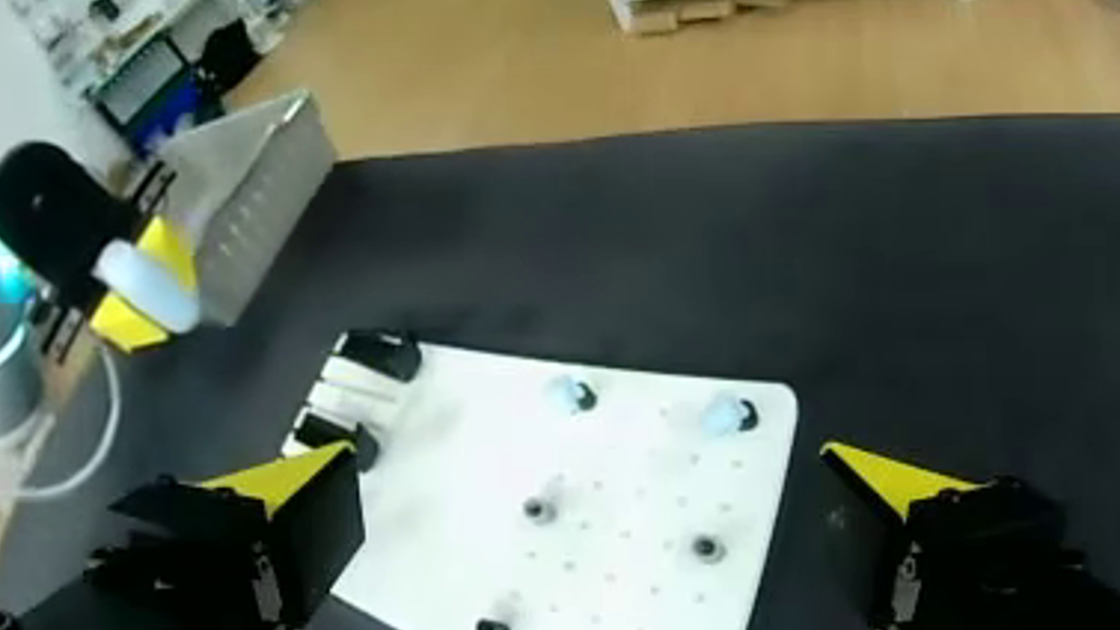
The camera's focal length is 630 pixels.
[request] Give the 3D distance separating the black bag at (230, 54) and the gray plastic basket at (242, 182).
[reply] 169.6 inches
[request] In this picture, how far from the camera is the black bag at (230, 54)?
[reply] 149.6 inches
